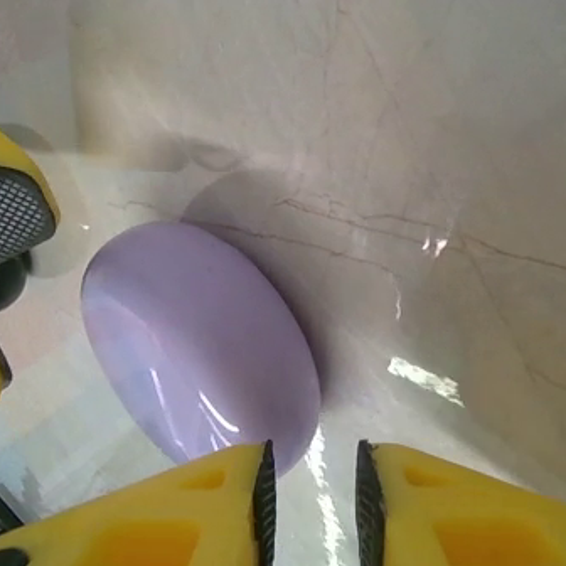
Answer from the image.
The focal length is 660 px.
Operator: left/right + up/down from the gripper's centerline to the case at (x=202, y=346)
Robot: 1.6cm left and 1.4cm up should do it.
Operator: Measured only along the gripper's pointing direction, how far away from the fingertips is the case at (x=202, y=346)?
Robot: Around 1.1cm to go.
